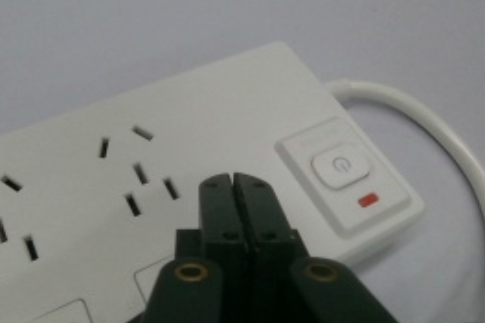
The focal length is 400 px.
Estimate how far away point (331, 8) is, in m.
0.205
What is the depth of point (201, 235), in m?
0.085
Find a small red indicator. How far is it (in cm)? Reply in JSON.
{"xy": [364, 200], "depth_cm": 12.2}
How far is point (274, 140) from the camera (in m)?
0.134
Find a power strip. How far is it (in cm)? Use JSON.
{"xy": [6, 245], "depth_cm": 11.2}
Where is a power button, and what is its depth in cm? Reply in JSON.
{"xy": [340, 164], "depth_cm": 12.8}
